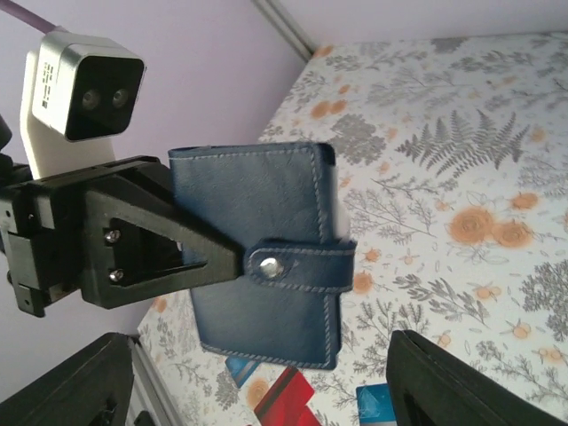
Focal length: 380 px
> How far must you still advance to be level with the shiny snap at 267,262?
2.8 inches
